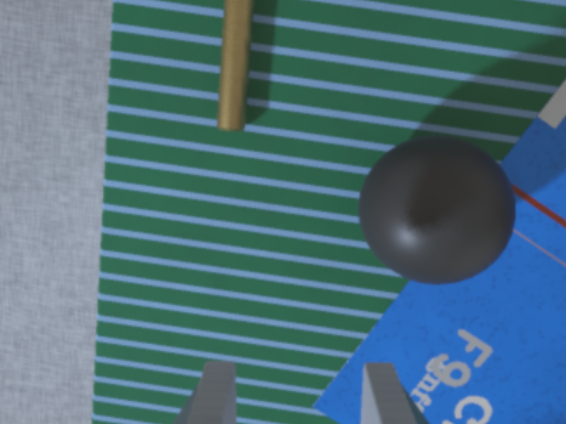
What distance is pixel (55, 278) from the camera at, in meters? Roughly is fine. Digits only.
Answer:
1.22
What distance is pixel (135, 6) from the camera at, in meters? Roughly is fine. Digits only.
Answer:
0.19
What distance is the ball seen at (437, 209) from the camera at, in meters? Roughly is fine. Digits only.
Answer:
0.15
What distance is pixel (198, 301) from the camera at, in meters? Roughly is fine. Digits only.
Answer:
0.22
